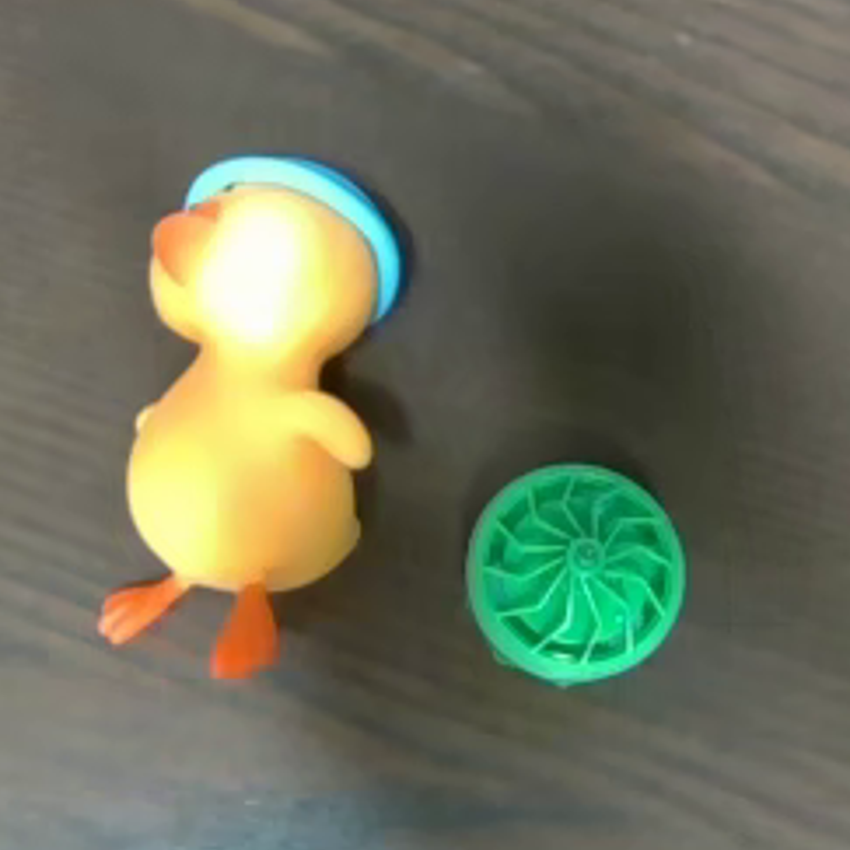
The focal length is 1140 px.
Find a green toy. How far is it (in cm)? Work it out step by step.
Position in the image: (578, 547)
Edges: (466, 575), (683, 575)
Span in pixels = 683 - 466 = 217 px
Physical span ≈ 5.1 cm
Distance = focal length · physical span / span in pixels = 1140 · 5.1 / 217 = 26.8 cm
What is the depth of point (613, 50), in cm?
33.2
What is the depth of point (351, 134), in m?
0.317
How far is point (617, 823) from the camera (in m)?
0.280
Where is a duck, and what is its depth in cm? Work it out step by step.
Position in the image: (274, 267)
Edges: (218, 677), (290, 157)
Span in pixels = √((290 - 218)² + (677 - 157)²) = 525 px
Physical span ≈ 11.9 cm
Distance = focal length · physical span / span in pixels = 1140 · 11.9 / 525 = 25.8 cm
